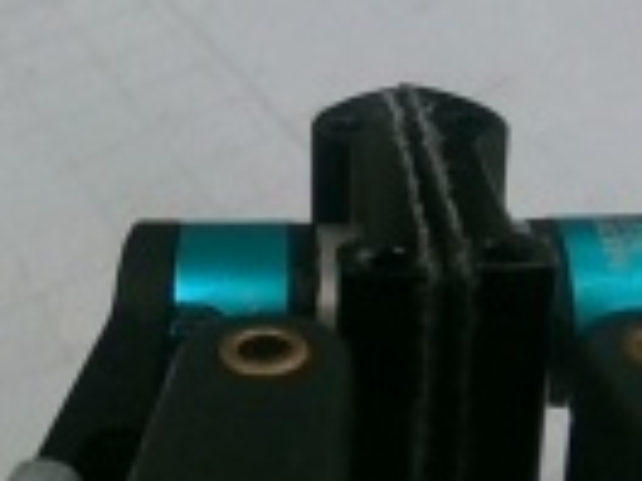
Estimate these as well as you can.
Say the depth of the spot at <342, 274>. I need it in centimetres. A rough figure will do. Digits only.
7
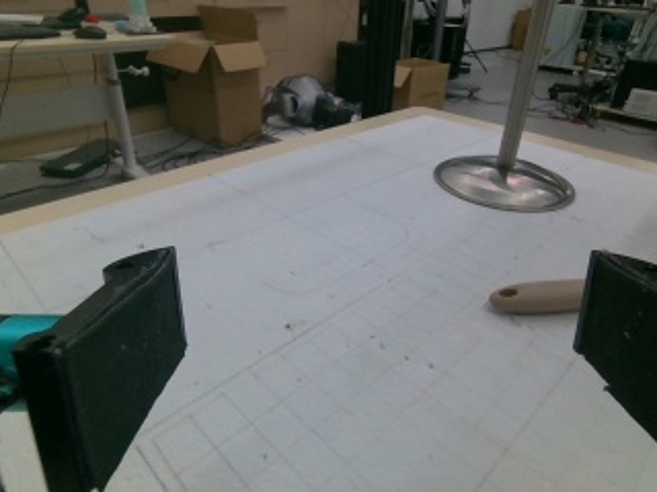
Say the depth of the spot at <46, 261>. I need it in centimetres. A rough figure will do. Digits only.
34
